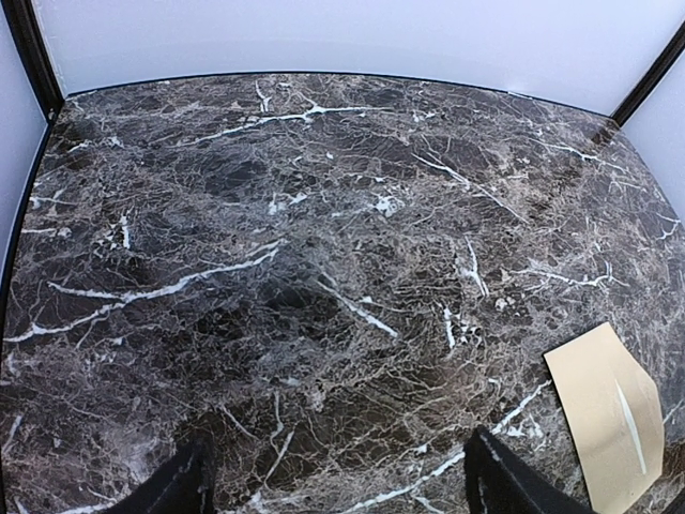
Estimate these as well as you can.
Input: Test item: indicate whether the envelope seen at (594,407) is located left or right of the gripper. Reply in plain English.
Output: Right, no doubt.
Input: Would the envelope seen at (594,407) remain out ahead of the end effector after it moves 0.07 m forward? Yes or no?
Output: yes
